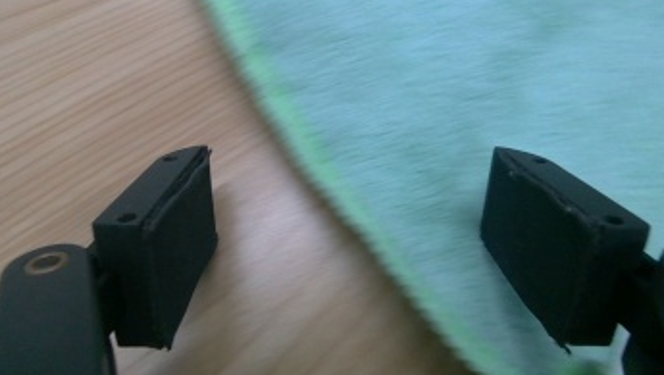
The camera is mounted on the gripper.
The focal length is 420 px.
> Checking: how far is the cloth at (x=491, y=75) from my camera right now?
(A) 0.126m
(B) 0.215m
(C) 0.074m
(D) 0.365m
A
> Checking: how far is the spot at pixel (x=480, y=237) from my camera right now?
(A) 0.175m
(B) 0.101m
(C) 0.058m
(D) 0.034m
B
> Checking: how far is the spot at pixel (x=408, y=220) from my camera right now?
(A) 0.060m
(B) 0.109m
B
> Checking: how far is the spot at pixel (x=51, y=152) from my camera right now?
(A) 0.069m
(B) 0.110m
B
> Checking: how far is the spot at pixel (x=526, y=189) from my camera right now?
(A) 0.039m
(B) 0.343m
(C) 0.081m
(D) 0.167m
C
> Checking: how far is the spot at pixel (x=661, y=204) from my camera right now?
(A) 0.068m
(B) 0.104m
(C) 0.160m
B
